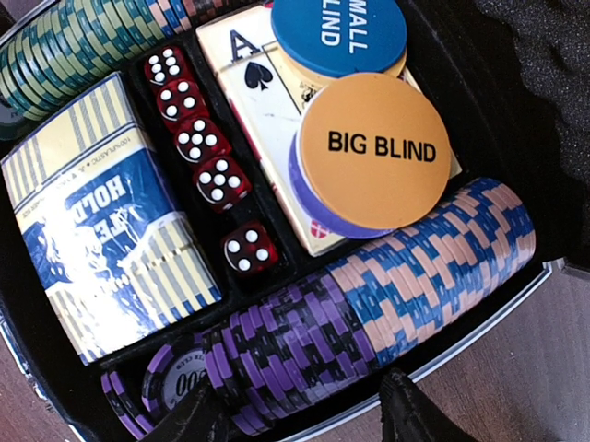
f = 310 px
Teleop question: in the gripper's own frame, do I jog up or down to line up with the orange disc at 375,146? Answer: up
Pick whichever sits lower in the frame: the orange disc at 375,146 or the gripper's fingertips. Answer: the gripper's fingertips
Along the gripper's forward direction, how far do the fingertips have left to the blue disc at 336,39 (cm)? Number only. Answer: 4.4
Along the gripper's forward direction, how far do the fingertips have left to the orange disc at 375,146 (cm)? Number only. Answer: 2.6
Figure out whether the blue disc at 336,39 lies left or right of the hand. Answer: right
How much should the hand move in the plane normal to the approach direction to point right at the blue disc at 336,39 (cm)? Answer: 1.1 right; 10.5 up
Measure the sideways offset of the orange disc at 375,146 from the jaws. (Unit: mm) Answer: 20 right
